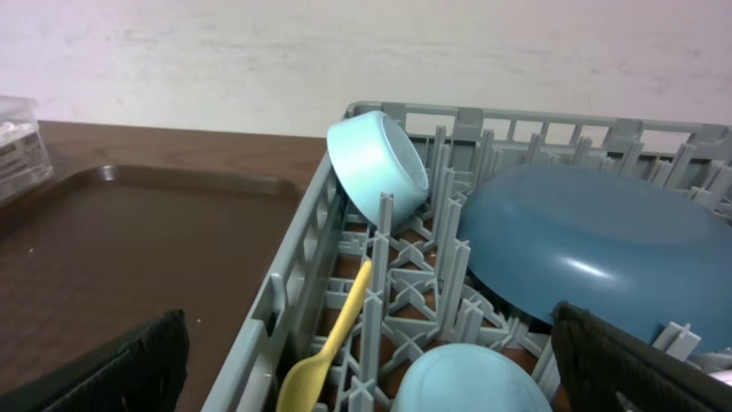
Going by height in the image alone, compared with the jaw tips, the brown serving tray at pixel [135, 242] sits higher.
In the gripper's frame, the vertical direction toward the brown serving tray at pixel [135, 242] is down.
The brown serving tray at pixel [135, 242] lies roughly 360 mm from the fingertips.
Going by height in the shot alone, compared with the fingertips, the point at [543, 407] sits lower.
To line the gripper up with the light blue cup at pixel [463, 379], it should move 39 mm right and 49 mm down.
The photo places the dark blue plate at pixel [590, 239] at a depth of 232 mm.
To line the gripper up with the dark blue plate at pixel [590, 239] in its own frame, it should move 143 mm right and 46 mm down.
